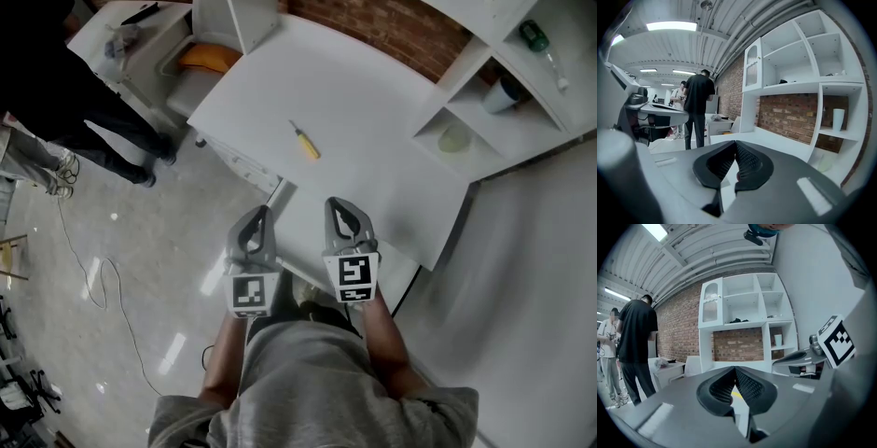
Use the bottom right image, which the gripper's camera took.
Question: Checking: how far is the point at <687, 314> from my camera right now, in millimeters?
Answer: 1123 mm

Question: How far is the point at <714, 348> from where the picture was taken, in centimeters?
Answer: 97.6 cm

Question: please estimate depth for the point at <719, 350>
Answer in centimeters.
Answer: 96.0 cm

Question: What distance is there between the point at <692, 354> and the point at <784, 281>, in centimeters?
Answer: 218.8 cm

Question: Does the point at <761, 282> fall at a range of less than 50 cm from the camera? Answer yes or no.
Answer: No

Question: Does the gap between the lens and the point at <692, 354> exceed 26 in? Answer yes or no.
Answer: Yes

